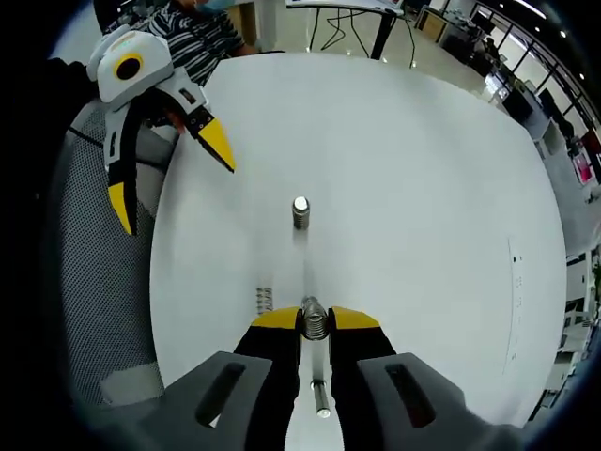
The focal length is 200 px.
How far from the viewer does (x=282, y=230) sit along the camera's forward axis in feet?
0.704

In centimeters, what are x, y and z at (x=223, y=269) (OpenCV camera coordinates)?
(-9.2, 5.0, 19.9)

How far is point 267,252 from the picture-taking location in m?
0.207

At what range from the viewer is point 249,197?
225 millimetres

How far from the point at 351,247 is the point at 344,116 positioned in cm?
19.9

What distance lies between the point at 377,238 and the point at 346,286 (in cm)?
6.5

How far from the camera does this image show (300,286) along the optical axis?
0.198 metres

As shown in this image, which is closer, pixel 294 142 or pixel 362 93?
pixel 294 142

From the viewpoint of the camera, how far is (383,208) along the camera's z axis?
0.228 m

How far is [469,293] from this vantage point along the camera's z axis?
198 mm

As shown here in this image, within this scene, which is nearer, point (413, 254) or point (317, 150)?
point (413, 254)

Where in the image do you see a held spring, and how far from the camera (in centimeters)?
(315, 321), 11.1 centimeters

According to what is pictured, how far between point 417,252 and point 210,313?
0.248 m

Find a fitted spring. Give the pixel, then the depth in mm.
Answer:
(300, 218), 180 mm

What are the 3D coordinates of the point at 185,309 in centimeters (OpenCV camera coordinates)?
(-14.1, 9.9, 18.1)

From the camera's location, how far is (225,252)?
204 mm

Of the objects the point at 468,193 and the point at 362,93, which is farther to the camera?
the point at 362,93

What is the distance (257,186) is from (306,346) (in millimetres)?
188

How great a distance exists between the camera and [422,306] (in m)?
0.193
